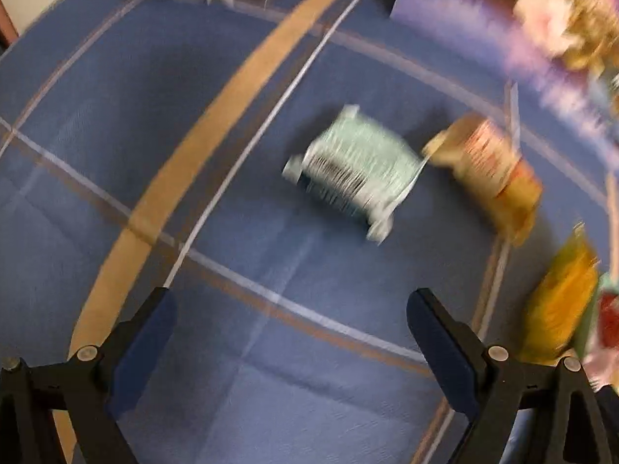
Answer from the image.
Looking at this image, is the green snack packet at 358,166 too wide for a gripper whose fingers open to 10 centimeters? True or false?
false
right or left: where does the yellow packet at 480,157 have to go to get to the green snack packet at 358,166?
left
